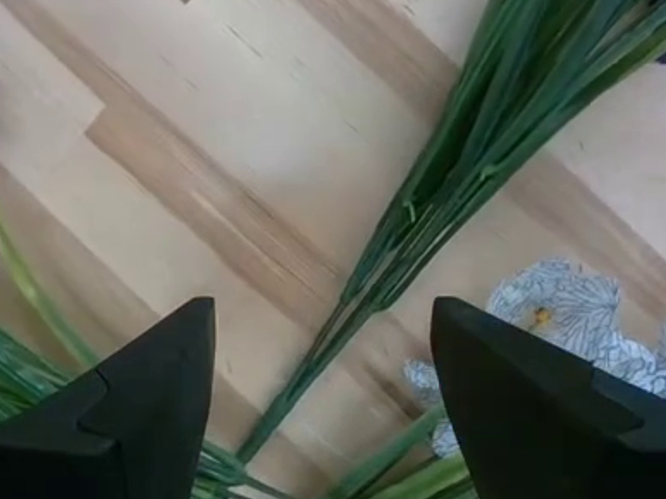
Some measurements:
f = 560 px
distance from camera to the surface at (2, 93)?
approximately 18.8cm
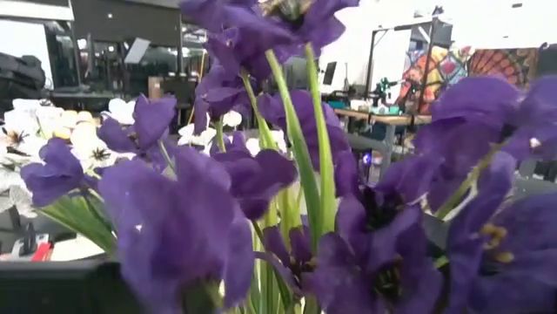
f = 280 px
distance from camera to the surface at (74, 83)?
approximately 370.8cm
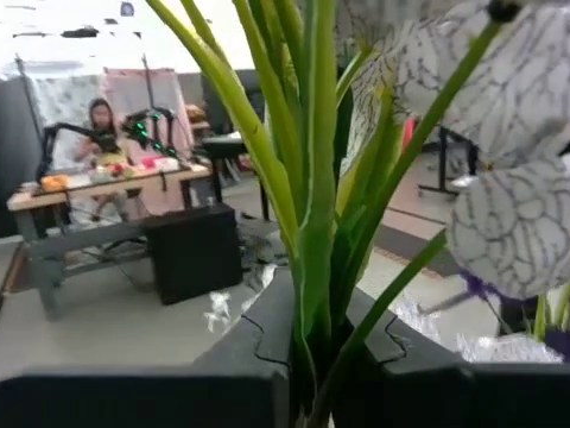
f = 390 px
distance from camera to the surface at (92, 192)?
approximately 238.6cm
